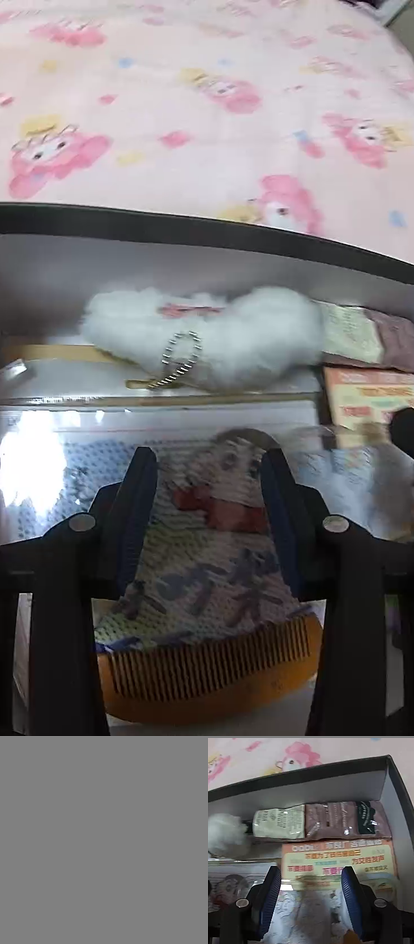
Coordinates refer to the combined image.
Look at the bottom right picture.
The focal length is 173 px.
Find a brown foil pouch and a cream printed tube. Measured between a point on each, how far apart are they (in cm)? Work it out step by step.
Brown foil pouch: pixel (347, 818), depth ≈ 15.2 cm
Cream printed tube: pixel (280, 821), depth ≈ 15.9 cm
Difference in the image plane ≈ 6.1 cm
Depth difference = 15.9 − 15.2 = 0.7 cm
Straight-line distance = √(difference in the image plane² + depth difference²) = √(6.1² + 0.7²) = 6.1 cm
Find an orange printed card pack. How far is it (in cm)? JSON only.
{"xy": [338, 858], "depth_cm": 15.2}
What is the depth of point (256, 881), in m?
0.156
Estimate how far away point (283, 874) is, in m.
0.156
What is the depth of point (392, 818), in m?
0.138
